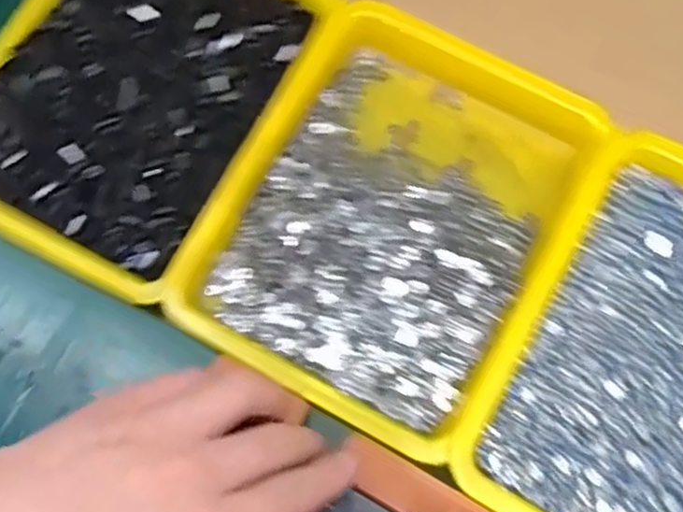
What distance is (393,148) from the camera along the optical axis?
1.385ft

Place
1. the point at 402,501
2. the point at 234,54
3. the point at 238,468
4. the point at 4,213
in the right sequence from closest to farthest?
the point at 238,468 < the point at 402,501 < the point at 4,213 < the point at 234,54

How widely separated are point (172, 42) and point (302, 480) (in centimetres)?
26.7

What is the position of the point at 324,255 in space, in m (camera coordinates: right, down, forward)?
(-0.010, 0.000, 0.400)

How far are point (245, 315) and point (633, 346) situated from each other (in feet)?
0.657

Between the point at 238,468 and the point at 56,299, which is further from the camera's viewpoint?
the point at 56,299

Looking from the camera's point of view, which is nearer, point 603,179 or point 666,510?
point 666,510

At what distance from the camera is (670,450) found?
356mm

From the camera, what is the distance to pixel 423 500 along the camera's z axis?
0.344m

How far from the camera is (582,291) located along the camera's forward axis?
39.2 centimetres

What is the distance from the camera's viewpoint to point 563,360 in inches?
14.82

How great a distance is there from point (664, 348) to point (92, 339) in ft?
0.986

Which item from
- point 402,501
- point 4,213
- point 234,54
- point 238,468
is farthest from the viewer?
point 234,54

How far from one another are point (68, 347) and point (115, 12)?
0.203m

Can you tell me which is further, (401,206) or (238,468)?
(401,206)

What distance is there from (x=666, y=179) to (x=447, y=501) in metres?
0.215

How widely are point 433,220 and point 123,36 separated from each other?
21.3 centimetres

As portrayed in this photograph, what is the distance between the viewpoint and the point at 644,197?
410mm

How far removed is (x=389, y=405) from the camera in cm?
38.0

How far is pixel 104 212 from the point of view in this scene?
391mm

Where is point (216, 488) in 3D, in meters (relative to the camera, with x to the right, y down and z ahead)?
(-0.050, 0.092, 0.280)

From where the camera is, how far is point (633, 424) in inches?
14.26

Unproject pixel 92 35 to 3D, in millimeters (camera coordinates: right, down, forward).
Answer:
(-148, -131, 427)
